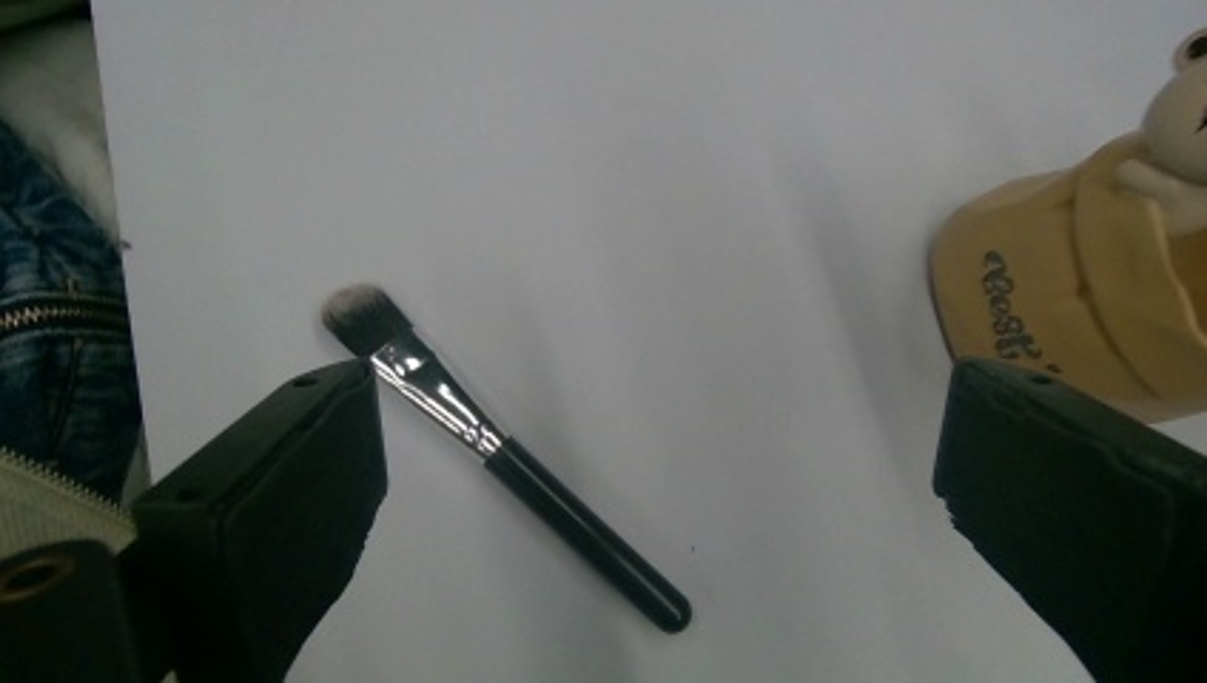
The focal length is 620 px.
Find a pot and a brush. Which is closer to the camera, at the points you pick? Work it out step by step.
Pot: at (1083, 300), depth ≈ 15.8 cm
Brush: at (505, 459), depth ≈ 18.3 cm
Depths: 15.8 < 18.3
Answer: pot
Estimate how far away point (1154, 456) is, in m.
0.063
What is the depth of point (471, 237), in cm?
20.1
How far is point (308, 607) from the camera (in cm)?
7.1
